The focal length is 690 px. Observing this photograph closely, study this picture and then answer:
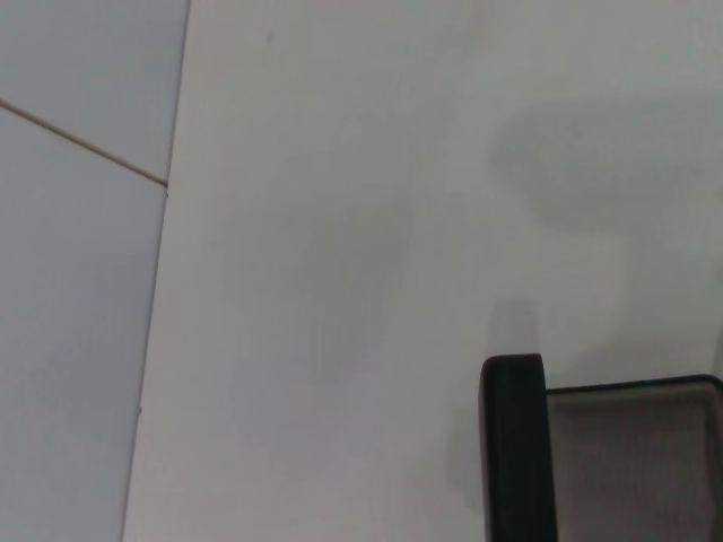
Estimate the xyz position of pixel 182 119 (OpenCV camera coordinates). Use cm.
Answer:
(-11.4, -10.4, 46.2)

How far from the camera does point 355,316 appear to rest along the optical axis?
13.42 inches

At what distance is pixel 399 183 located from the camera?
13.67 inches

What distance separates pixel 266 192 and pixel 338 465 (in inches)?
6.50

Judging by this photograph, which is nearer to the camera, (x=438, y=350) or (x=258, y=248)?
(x=438, y=350)

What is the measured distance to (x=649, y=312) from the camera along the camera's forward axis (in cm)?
26.1

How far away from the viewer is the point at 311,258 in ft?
1.208

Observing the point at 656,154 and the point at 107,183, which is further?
the point at 107,183

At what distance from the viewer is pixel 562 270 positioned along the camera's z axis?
0.286m

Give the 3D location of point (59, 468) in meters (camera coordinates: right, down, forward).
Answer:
(-0.148, 0.098, 0.350)

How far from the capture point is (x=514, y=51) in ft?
1.076

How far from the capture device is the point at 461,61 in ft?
1.130

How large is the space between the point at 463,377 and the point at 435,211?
82 millimetres

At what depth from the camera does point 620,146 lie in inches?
11.24

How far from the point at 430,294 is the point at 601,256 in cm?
7.7

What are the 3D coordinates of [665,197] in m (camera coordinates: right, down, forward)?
(0.121, -0.030, 0.270)

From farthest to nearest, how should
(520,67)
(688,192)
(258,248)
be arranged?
(258,248), (520,67), (688,192)

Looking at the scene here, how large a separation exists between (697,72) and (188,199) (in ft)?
0.968

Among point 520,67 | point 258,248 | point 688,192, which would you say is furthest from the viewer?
point 258,248

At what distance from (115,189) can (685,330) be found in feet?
1.007

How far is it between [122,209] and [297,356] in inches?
5.58

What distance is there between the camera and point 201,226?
1.401ft

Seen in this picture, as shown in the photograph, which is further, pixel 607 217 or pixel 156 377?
pixel 156 377
